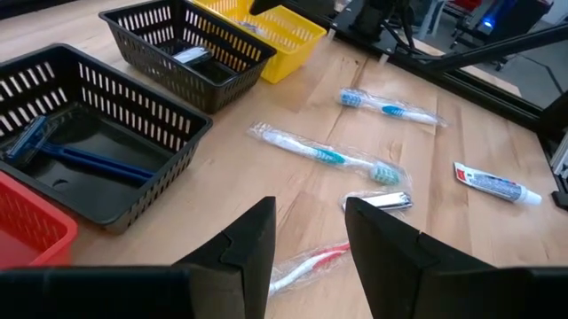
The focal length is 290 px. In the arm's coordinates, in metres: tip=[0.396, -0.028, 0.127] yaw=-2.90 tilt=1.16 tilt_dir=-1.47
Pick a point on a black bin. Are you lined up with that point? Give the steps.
Black bin: pixel (84, 133)
Where the gripper would land if lowered vertically: (244, 317)
Offset right in the picture ≈ -0.160 m
Offset up in the picture ≈ 0.132 m
Picture right, in the arm's axes = (cos(yaw), sin(yaw)) = (cos(-2.90), sin(-2.90)) = (-0.971, -0.239)
Picture up, in the arm's axes = (-sin(yaw), cos(yaw)) = (0.239, -0.971)
Move = offset right * picture right + offset up * picture up = -0.160 * (-0.971, -0.239) + 0.132 * (0.239, -0.971) = (0.187, -0.090) m
New position = tip + move = (0.396, -0.028) + (0.187, -0.090) = (0.583, -0.118) m
Distance to move = sqrt(0.187^2 + (-0.090)^2) = 0.208 m
Lined up (within 0.02 m)? 0.208 >= 0.02, so no
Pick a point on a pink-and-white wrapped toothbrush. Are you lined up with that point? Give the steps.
Pink-and-white wrapped toothbrush: pixel (305, 264)
Where the gripper would land if lowered vertically: (244, 317)
Offset right in the picture ≈ 0.046 m
Offset up in the picture ≈ 0.043 m
Picture right, in the arm's axes = (cos(yaw), sin(yaw)) = (cos(-2.90), sin(-2.90)) = (-0.971, -0.239)
Picture up, in the arm's axes = (-sin(yaw), cos(yaw)) = (0.239, -0.971)
Move = offset right * picture right + offset up * picture up = 0.046 * (-0.971, -0.239) + 0.043 * (0.239, -0.971) = (-0.034, -0.053) m
New position = tip + move = (0.396, -0.028) + (-0.034, -0.053) = (0.362, -0.081) m
Distance to move = sqrt((-0.034)^2 + (-0.053)^2) = 0.063 m
Lined up (within 0.02 m)? 0.063 >= 0.02, so no
